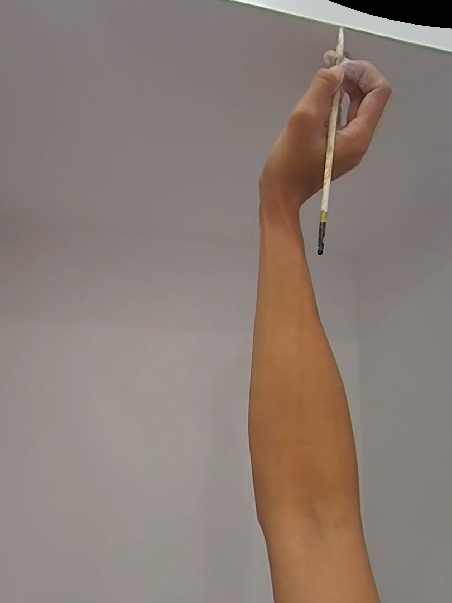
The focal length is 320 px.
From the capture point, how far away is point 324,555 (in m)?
0.196

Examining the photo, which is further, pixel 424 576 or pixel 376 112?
pixel 424 576

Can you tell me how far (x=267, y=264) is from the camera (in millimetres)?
289

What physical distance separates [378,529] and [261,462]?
19.70 inches

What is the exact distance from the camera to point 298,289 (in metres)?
0.270

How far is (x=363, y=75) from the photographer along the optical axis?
10.41 inches

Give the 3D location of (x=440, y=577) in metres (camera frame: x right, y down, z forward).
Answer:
(0.326, 0.419, 0.491)

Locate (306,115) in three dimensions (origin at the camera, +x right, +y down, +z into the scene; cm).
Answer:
(6.4, -14.9, 25.8)

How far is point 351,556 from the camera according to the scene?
0.196 m

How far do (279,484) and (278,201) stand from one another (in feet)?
0.745

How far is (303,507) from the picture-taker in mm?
219

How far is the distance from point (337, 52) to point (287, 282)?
0.205 meters

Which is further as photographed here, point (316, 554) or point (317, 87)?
point (317, 87)

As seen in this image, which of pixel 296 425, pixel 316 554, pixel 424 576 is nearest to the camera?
pixel 316 554

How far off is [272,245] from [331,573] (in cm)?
23.2

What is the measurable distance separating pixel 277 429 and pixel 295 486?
39mm

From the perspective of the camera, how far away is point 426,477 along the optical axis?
1.737 feet

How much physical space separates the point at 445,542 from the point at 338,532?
455 mm

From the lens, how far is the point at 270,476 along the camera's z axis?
0.777 ft

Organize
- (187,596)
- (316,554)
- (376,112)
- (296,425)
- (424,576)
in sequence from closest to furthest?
1. (316,554)
2. (296,425)
3. (376,112)
4. (424,576)
5. (187,596)

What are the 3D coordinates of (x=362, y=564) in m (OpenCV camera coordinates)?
(0.084, 0.161, 0.197)

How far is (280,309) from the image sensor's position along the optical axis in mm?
267

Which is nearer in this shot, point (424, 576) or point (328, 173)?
point (328, 173)
